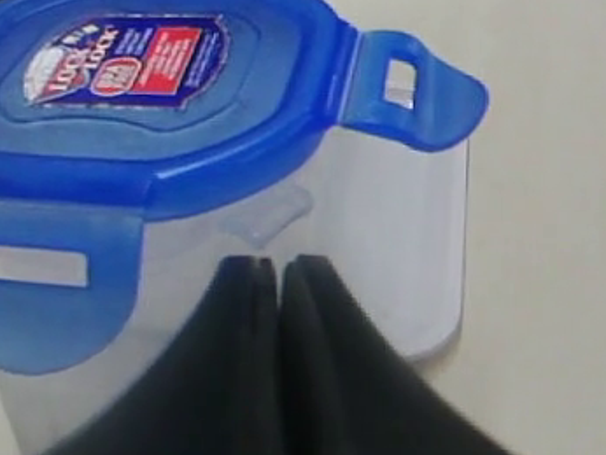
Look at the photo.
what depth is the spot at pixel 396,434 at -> 7.7 centimeters
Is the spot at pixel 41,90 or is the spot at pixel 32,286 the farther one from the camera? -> The spot at pixel 41,90
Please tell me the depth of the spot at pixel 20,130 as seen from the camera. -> 15.5 centimeters
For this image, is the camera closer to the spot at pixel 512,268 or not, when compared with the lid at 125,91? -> Nope
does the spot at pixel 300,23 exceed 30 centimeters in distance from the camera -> Nope
